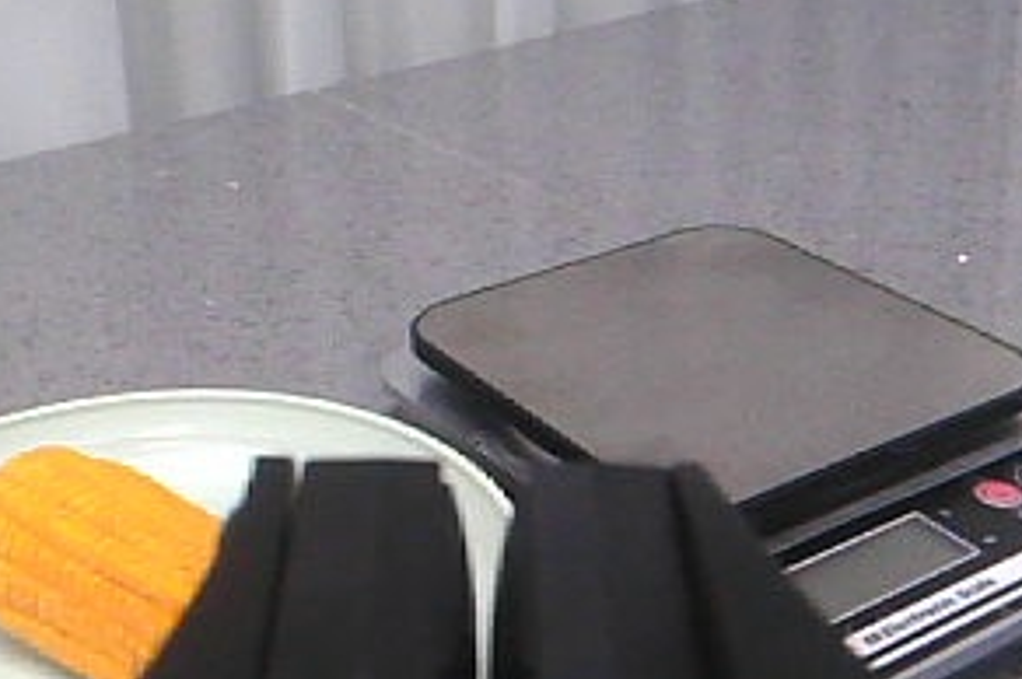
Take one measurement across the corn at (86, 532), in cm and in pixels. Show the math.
Real size: about 4.6 cm
Opposite edges: (24, 639), (125, 467)
Size in pixels = sqrt((125 - 24)^2 + (639 - 467)^2) = 199 px
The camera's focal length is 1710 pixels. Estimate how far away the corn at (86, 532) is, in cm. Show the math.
Depth = focal length * real size / size in pixels = 1710 * 4.6 / 199 = 39.5 cm
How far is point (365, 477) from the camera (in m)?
0.110
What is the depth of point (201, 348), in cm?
59.1
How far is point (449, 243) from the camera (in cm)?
67.6
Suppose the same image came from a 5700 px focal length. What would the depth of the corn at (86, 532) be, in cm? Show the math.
Depth = focal length * real size / size in pixels = 5700 * 4.6 / 199 = 131.8 cm
